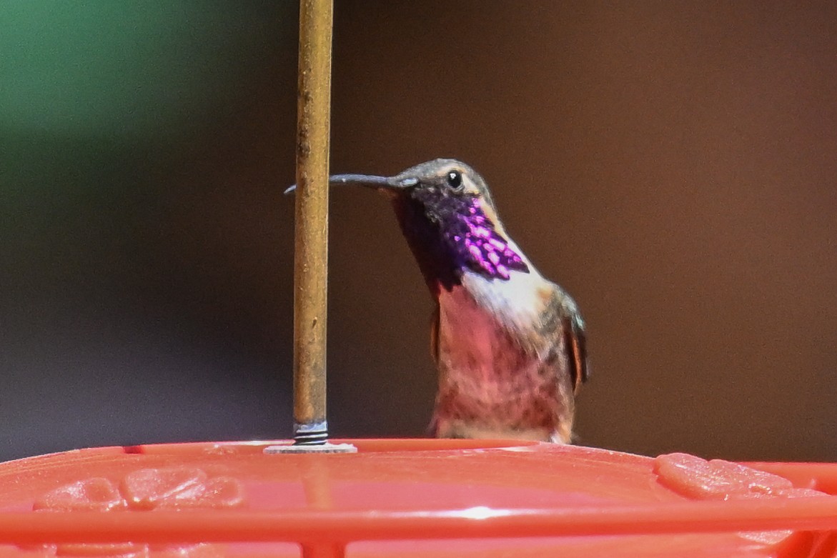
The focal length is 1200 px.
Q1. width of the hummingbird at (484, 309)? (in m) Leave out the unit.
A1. 0.020

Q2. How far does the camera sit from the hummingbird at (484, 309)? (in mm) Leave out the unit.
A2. 186

